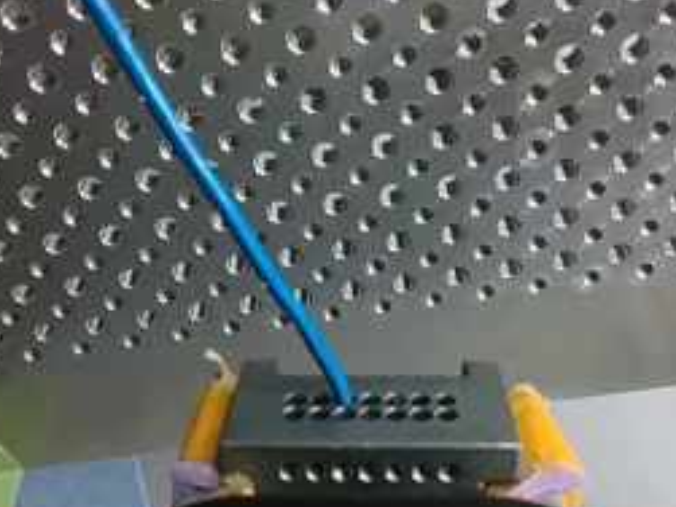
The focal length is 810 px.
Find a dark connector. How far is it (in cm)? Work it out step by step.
Position in the image: (367, 443)
Opposite edges: (224, 428), (515, 428)
Span in the image = 515 - 224 = 291 px
Real span ≈ 4.0 cm
Depth = focal length · real span / span in the image = 810 · 4.0 / 291 = 11.1 cm
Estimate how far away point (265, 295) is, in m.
0.307
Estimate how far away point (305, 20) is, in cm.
24.0
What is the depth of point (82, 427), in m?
0.351
